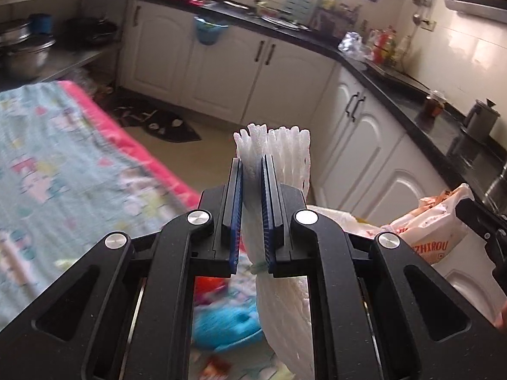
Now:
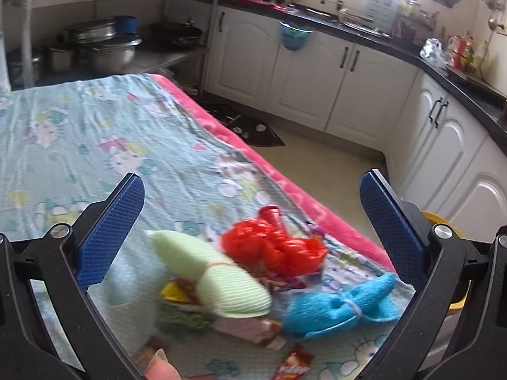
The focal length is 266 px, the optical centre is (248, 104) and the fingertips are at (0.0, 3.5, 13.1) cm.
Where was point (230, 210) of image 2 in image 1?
[134, 228]
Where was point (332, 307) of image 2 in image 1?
[239, 321]
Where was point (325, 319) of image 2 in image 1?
[231, 334]
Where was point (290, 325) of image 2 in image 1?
[199, 339]
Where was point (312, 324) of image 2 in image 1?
[219, 338]
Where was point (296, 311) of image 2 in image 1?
[203, 327]
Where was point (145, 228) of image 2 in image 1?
[59, 252]
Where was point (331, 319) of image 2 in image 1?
[237, 334]
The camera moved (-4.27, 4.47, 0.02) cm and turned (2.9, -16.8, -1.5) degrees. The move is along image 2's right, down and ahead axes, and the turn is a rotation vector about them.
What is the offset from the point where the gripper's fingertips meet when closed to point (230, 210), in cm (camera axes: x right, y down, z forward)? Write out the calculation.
Match in image 1: (134, 228)
Lens distortion: too large to triangulate
Estimated depth ≈ 35.6 cm
Right of the camera ≈ -2.6 cm
Down from the camera ≈ 15.0 cm
From the fingertips = (right, down, depth) - fingertips = (-2.6, 15.0, 35.6) - (0.0, 3.5, 13.1) = (-2.6, 11.5, 22.5) cm
Between the fingers? no
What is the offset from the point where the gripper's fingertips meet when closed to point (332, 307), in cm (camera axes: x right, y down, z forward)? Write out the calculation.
Match in image 1: (239, 321)
Lens distortion: too large to triangulate
Estimated depth ≈ 20.9 cm
Right of the camera ≈ 8.9 cm
Down from the camera ≈ 21.4 cm
From the fingertips = (right, down, depth) - fingertips = (8.9, 21.4, 20.9) - (0.0, 3.5, 13.1) = (8.9, 17.9, 7.8) cm
Between the fingers? no
